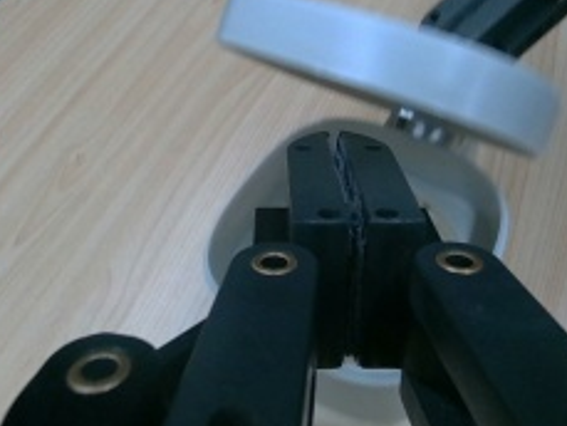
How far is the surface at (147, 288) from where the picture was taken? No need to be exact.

about 27 centimetres

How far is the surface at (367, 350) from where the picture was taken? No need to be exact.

about 9 centimetres

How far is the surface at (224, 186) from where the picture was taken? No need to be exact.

about 30 centimetres

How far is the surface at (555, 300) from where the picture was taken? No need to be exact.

about 23 centimetres

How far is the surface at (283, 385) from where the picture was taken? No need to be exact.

about 6 centimetres

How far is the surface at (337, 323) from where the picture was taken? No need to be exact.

about 9 centimetres

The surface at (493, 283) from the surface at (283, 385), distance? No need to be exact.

about 3 centimetres

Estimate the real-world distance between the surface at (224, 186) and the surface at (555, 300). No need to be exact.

about 17 centimetres

